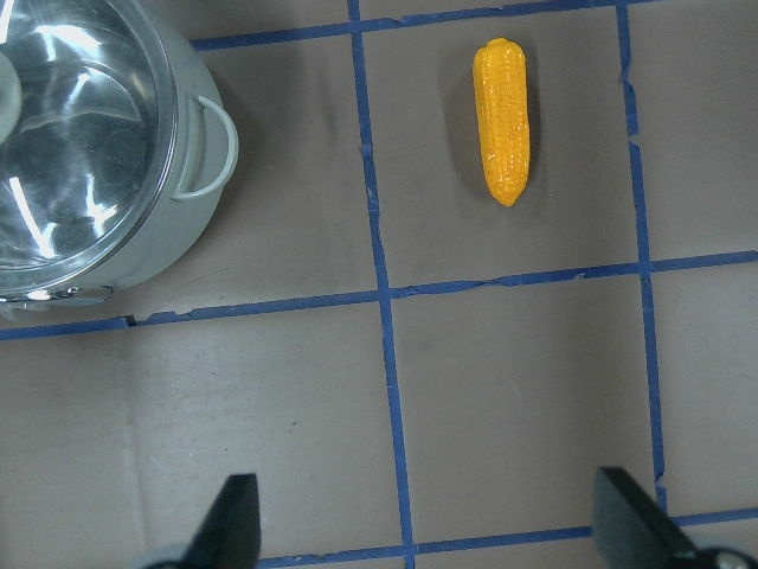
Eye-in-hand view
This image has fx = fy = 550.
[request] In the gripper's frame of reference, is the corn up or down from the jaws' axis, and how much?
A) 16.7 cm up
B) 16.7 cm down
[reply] A)
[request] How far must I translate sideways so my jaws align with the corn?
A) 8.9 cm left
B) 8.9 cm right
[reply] B)
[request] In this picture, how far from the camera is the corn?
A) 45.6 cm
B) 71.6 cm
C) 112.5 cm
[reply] A)
